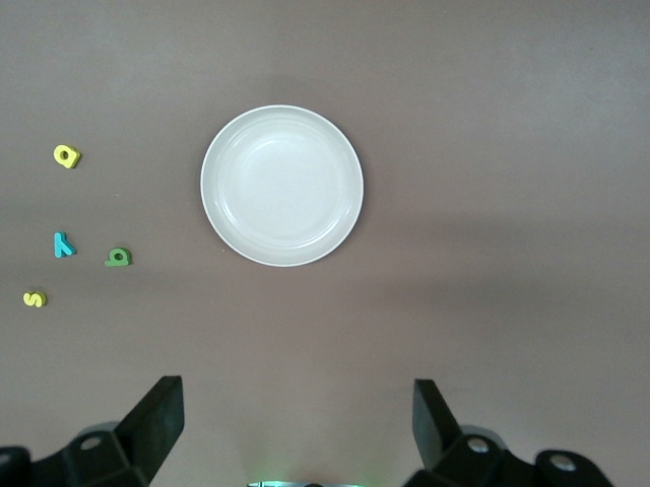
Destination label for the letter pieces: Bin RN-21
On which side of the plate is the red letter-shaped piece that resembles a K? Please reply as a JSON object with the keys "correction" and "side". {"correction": "The letter-shaped piece resembling a K is blue, not red.", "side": "left"}
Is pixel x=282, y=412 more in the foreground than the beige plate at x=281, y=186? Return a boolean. false
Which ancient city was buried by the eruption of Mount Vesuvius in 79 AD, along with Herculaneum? The city of Pompeii was buried by that eruption.
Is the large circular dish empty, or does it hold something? The dish is empty.
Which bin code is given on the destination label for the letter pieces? Bin RN-21
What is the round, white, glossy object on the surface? It is a plate.
